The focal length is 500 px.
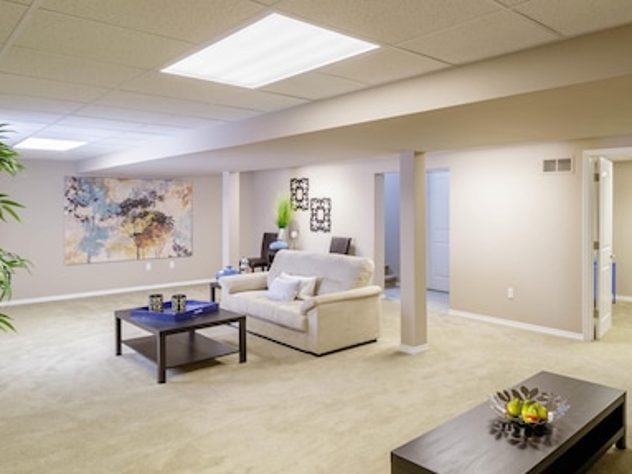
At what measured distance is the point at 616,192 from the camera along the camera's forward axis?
7035mm

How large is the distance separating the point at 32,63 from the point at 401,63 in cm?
209

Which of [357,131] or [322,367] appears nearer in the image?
[357,131]

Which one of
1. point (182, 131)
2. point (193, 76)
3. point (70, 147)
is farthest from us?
point (70, 147)

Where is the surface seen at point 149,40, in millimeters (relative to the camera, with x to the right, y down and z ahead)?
(-795, -965, 2566)

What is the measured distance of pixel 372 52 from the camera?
101 inches

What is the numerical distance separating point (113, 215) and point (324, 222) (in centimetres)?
368

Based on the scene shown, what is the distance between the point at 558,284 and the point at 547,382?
2.64 m

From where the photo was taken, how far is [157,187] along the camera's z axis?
9.80m

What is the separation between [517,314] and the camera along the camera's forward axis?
5856mm

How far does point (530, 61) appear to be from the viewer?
92.0 inches

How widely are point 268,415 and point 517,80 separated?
2.79 metres

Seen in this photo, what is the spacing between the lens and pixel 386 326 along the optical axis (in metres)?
6.24

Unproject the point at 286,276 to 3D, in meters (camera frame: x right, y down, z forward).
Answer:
(-0.31, 0.46, 6.13)

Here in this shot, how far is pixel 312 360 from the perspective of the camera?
4.95 metres

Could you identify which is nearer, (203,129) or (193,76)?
(193,76)

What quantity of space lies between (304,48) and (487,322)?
4556mm

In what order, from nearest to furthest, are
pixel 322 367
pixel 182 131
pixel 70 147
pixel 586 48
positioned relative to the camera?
pixel 586 48, pixel 322 367, pixel 182 131, pixel 70 147

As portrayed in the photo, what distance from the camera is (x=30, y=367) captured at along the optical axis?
5285 mm

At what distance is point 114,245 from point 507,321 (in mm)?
6822

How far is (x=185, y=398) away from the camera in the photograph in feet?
13.7

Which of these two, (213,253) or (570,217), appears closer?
(570,217)

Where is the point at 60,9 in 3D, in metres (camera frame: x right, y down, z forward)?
(-1.03, -0.94, 2.21)
